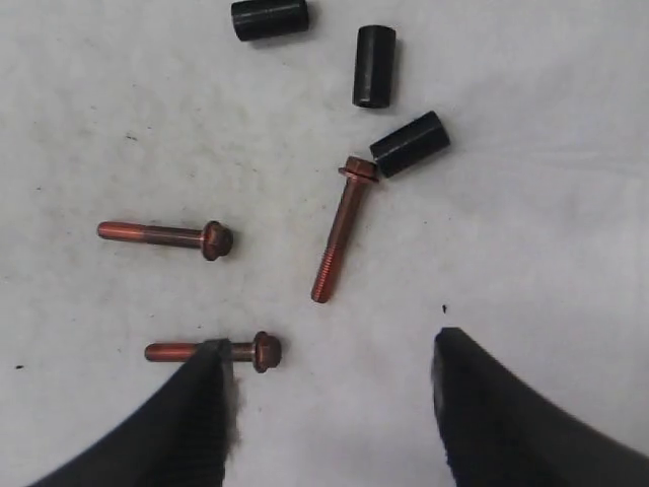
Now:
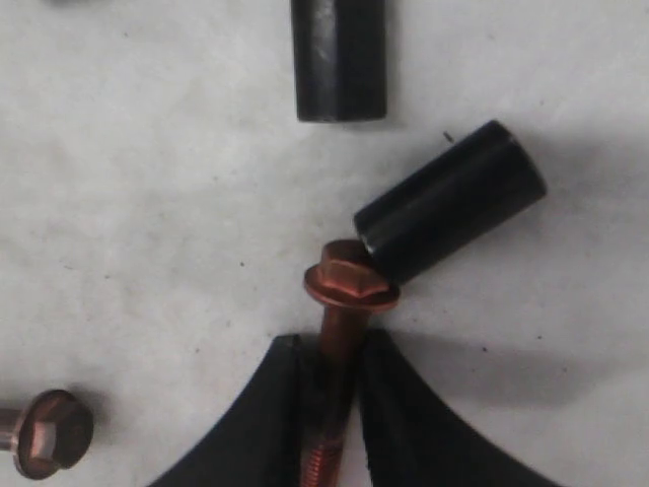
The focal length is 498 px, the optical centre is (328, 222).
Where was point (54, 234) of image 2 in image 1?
[233, 149]
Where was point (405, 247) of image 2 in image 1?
[390, 158]
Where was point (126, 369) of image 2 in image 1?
[252, 219]
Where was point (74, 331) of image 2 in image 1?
[231, 197]
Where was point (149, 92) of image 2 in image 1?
[289, 89]
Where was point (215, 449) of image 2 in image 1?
on the gripper
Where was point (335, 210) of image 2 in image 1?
[362, 149]
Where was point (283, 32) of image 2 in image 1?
[350, 69]
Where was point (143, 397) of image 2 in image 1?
[258, 235]
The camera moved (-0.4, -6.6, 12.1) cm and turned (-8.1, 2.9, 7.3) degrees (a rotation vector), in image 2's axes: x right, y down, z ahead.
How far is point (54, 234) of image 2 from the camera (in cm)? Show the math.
Match in image 1: (233, 149)
Lens distortion: small
Without the rotation = (233, 149) rotated by (8.1, -2.9, -7.3) degrees = (190, 89)
Disparity in y = 89 - 234 = -145 px
Pixels from centre = 89 - 222 = -133 px
Depth = (focal length * move down - pixels from centre * move ahead) / disparity = (498 * (-6.6) - (-133) * 12.1) / (-145) = (-3286.8 - (-1609.3)) / (-145) = -1677.5 / (-145) = 11.6 cm
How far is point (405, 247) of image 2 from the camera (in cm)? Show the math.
Match in image 1: (390, 158)
Lens distortion: small
Without the rotation = (390, 158) rotated by (8.1, -2.9, -7.3) degrees = (353, 79)
Disparity in y = 79 - 247 = -168 px
Pixels from centre = 79 - 222 = -143 px
Depth = (focal length * move down - pixels from centre * move ahead) / disparity = (498 * (-6.6) - (-143) * 12.1) / (-168) = (-3286.8 - (-1730.3)) / (-168) = -1556.5 / (-168) = 9.3 cm
